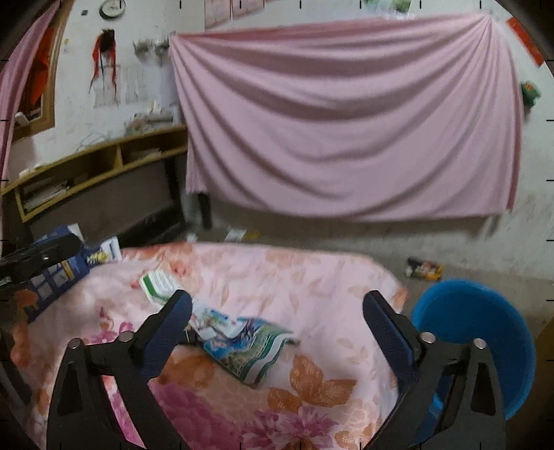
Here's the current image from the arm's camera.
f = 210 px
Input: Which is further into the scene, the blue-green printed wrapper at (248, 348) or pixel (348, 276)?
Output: pixel (348, 276)
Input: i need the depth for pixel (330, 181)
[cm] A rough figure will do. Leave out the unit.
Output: 93
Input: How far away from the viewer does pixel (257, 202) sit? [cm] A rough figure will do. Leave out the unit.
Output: 108
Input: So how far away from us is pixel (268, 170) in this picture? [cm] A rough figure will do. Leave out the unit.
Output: 100
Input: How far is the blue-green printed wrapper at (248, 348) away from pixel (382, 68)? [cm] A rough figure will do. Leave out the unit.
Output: 104
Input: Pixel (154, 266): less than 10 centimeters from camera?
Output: no
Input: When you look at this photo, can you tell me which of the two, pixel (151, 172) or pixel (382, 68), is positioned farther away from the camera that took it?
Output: pixel (151, 172)
